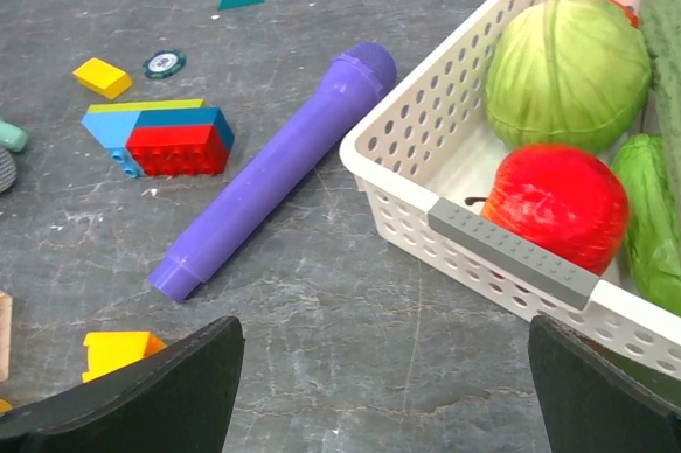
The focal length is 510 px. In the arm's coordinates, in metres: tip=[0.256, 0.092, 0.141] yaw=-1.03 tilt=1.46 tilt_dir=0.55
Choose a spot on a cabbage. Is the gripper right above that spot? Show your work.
Cabbage: pixel (569, 67)
Where the gripper would land: (418, 439)
Offset right in the image ≈ 0.097 m
Offset up in the image ≈ 0.179 m
Image right, in the arm's axes = (cos(yaw), sin(yaw)) = (cos(-1.03), sin(-1.03)) = (0.515, -0.857)
Image up, in the arm's axes = (-sin(yaw), cos(yaw)) = (0.857, 0.515)
Move = offset right × image right + offset up × image up = 0.097 × (0.515, -0.857) + 0.179 × (0.857, 0.515) = (0.203, 0.009) m
Goal = tip + move = (0.256, 0.092) + (0.203, 0.009) = (0.459, 0.101) m
Distance to move = √(0.203² + 0.009²) = 0.203 m
Lined up (within 0.02 m)? 0.203 ≥ 0.02, so no
